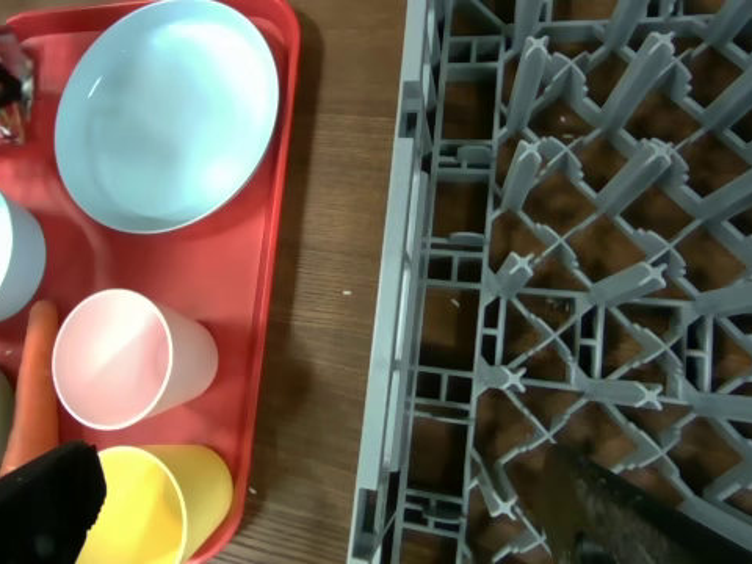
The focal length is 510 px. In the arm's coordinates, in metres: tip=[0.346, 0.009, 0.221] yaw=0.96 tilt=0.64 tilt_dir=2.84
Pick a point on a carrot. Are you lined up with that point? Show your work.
Carrot: at (35, 412)
Spot straight below the gripper: (382, 413)
Error right in the picture: about -0.251 m
Error up in the picture: about -0.012 m
Picture right, in the arm's axes = (cos(yaw), sin(yaw)) = (cos(0.96), sin(0.96)) = (0.574, 0.819)
Picture up, in the arm's axes = (-sin(yaw), cos(yaw)) = (-0.819, 0.574)
Move = error right * picture right + error up * picture up = -0.251 * (0.574, 0.819) + (-0.012) * (-0.819, 0.574) = (-0.134, -0.212) m
New position = tip + move = (0.346, 0.009) + (-0.134, -0.212) = (0.212, -0.203) m
Length of the move = sqrt((-0.134)^2 + (-0.212)^2) = 0.251 m
Lined up (within 0.02 m)? 0.251 >= 0.02, so no
